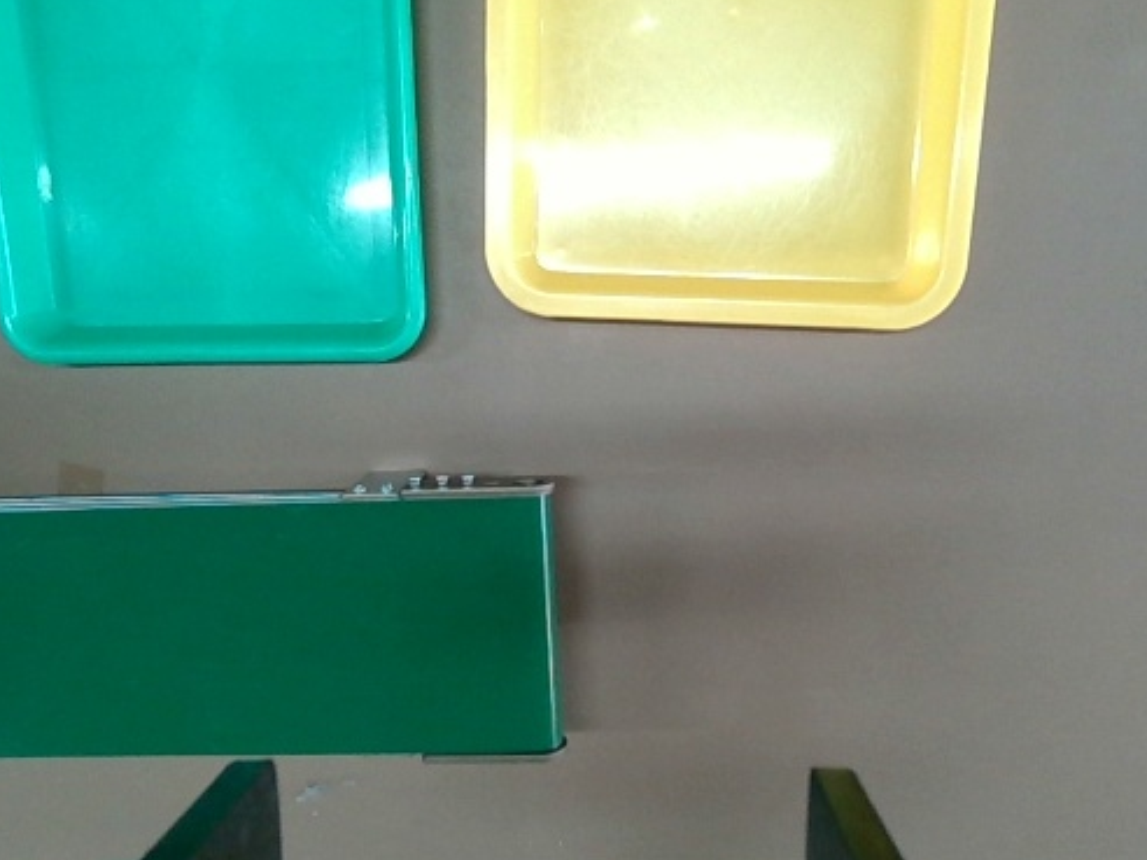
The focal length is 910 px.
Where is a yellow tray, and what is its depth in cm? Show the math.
Location: (735, 94)
Edge pixels: (486, 114), (982, 114)
Apparent size = 982 - 486 = 496 px
Actual size ≈ 26.6 cm
Depth = focal length · actual size / apparent size = 910 · 26.6 / 496 = 48.8 cm
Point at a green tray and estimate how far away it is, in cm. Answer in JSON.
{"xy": [199, 120], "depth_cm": 51.9}
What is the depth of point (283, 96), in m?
0.514
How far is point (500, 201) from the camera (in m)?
0.501
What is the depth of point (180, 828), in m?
0.126
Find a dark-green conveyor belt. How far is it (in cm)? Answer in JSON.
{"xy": [190, 623], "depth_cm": 50.4}
